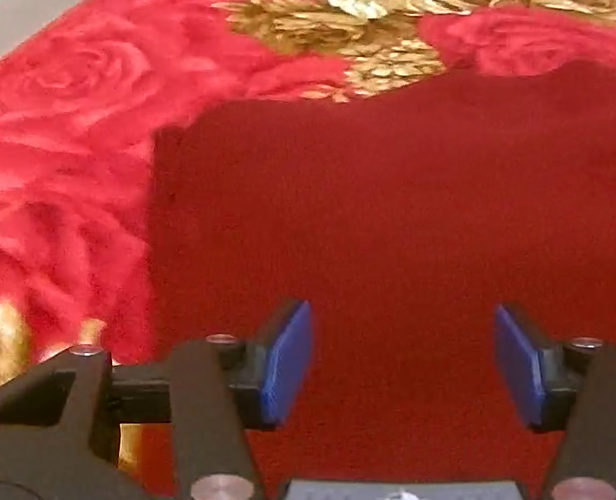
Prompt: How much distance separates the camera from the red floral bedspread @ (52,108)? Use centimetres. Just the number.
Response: 45.1

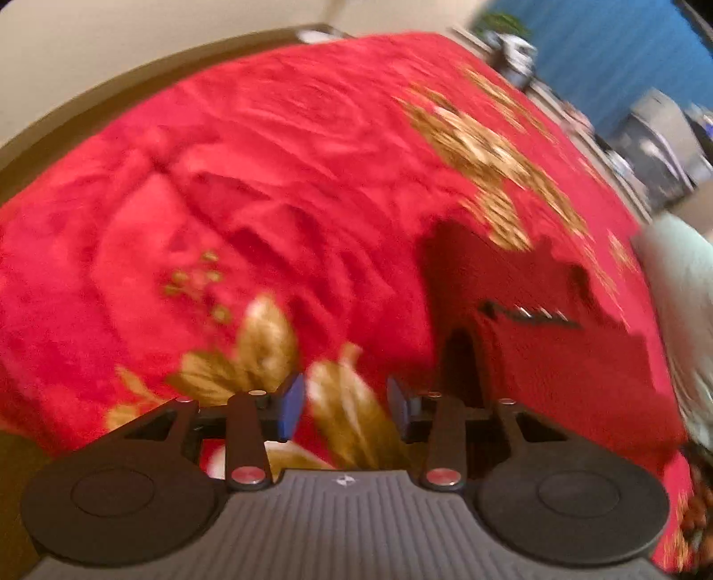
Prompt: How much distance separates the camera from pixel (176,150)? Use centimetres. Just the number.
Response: 22.2

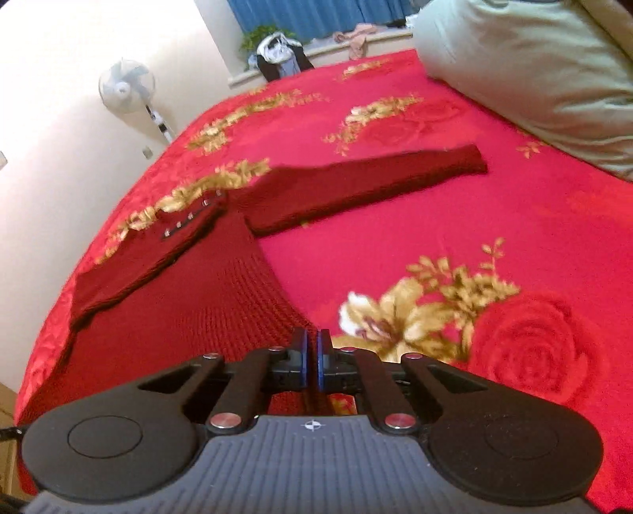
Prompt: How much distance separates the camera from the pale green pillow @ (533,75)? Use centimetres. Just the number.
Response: 31.3

